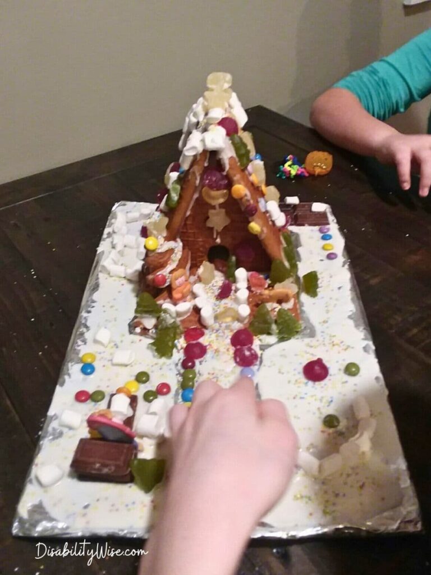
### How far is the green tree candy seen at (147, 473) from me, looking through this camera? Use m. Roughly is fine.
Maybe 0.57 m.

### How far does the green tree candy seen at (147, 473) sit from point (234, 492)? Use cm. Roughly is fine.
About 13 cm.

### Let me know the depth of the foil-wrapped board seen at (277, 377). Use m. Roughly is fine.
0.65 m or so.

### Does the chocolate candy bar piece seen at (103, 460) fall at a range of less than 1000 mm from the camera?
yes

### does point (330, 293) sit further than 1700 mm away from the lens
no

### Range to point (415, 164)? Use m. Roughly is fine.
Point (415, 164) sits about 0.86 m away.

